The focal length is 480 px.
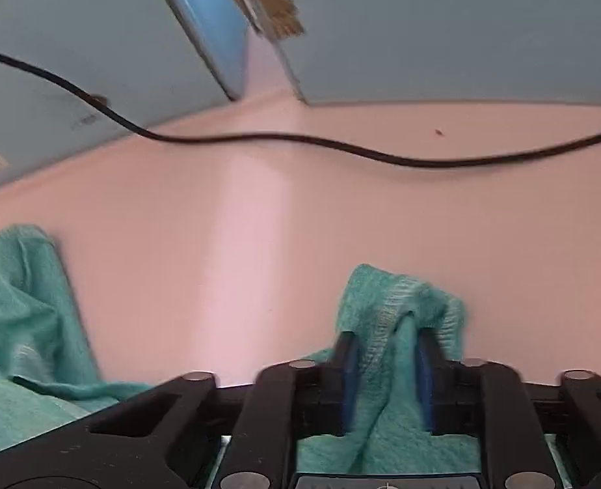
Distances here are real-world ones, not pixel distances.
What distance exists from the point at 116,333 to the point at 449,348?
0.518 feet

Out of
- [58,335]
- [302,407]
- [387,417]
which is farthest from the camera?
[58,335]

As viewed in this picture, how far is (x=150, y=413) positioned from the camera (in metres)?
0.082

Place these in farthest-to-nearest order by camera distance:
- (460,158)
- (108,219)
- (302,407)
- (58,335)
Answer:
(108,219) > (58,335) > (460,158) > (302,407)

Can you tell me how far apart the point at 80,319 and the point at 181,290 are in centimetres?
6.6

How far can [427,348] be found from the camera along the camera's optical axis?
114 millimetres

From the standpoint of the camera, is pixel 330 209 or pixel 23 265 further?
pixel 23 265

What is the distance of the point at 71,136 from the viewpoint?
278mm

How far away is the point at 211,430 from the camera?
0.283 feet

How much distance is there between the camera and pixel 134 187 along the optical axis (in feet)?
0.862

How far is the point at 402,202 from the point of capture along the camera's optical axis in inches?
8.03

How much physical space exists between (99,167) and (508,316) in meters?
0.243

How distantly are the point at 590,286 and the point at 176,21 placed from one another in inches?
8.46

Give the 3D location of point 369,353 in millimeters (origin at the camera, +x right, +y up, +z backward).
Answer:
(20, -32, -140)

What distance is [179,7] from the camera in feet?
0.663

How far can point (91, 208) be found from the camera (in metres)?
0.270

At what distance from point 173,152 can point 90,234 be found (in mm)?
67

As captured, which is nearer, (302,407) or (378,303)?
(302,407)

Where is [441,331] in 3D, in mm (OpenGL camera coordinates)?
(47, -29, -156)

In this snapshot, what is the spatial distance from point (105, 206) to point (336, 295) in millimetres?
151

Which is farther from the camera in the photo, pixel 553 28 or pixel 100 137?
pixel 100 137

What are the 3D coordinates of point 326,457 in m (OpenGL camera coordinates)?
(0.006, -0.064, -0.137)

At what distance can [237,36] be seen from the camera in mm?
260
